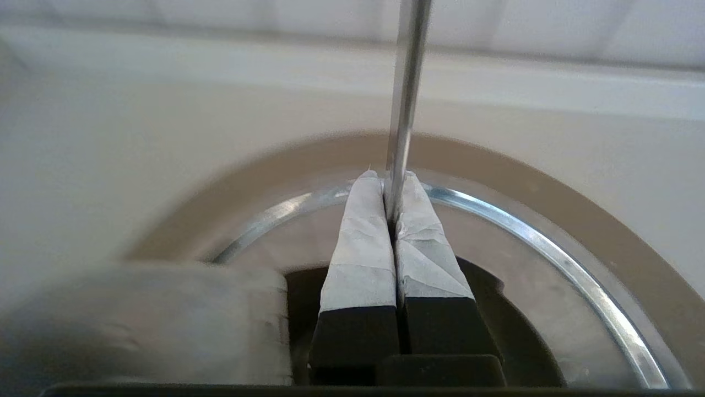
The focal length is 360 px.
Q: The surface at 561,204 to the surface at 445,139, how far? Tell me briefly.
A: The distance is about 8 cm.
Q: How far is the surface at 470,163 from me, looking through this camera? Tell me briefly.
A: 23 cm, roughly.
Q: What is the direct line distance between the surface at 460,149 and the surface at 307,166? Tell me briefly.
A: The distance is about 10 cm.
Q: Give an estimate of the distance between the surface at 525,189 and the surface at 470,163. Tell me briefly.
A: approx 4 cm
Q: How far away from the viewer does the surface at 561,204 sit? Tell me briefly.
A: About 22 cm.
Q: Compute the depth of the surface at 445,139 in camera coordinates. Tell me briefly.
A: 24 cm.
Q: distance from camera to the surface at 460,149? Tell me briefly.
A: Roughly 24 cm.
